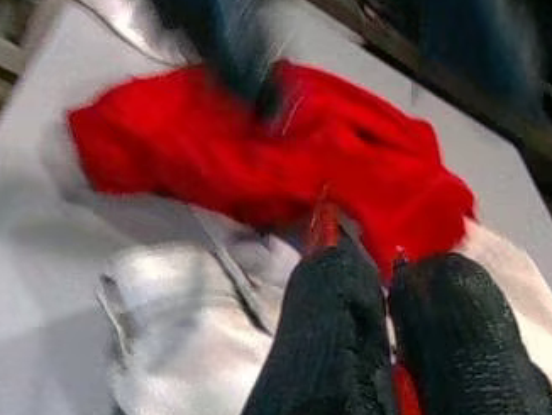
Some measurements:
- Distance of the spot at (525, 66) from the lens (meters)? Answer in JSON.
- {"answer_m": 0.157}
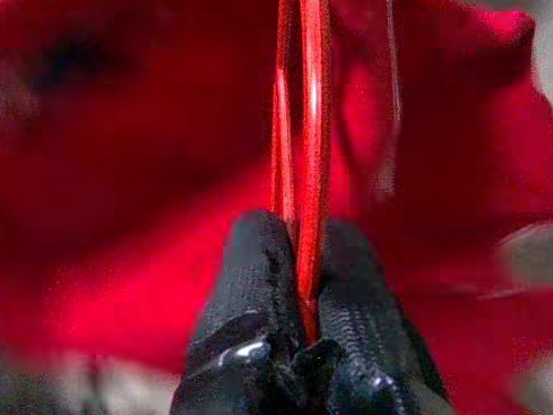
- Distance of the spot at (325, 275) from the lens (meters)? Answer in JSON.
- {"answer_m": 0.070}
